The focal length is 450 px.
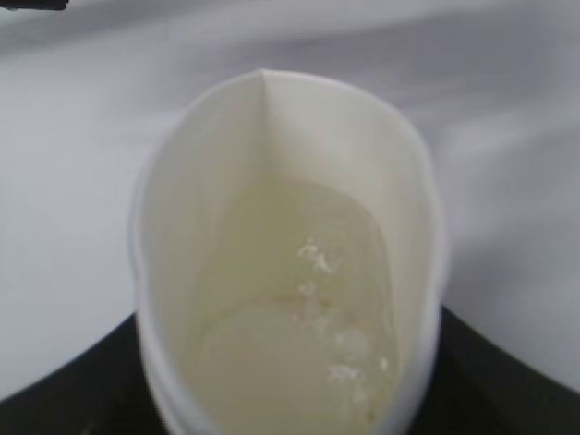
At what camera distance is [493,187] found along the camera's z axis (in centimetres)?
22.9

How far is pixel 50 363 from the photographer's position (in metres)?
0.21

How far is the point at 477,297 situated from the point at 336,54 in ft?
0.63

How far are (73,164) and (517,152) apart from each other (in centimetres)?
25.9

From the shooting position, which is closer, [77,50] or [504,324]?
[504,324]

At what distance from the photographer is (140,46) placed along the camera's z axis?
354 mm

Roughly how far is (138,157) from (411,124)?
6.48 inches

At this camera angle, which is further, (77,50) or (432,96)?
(77,50)

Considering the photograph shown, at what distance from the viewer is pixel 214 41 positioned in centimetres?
34.3

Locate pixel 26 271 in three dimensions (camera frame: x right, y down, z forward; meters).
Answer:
(-0.138, 0.028, 0.241)

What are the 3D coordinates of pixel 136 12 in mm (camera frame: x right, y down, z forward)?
(-132, -176, 386)

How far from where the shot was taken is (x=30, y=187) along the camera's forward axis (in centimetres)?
27.7

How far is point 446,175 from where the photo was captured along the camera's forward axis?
237 millimetres

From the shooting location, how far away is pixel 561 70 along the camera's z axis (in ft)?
0.89

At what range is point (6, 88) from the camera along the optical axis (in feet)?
1.13

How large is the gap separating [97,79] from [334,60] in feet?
0.57
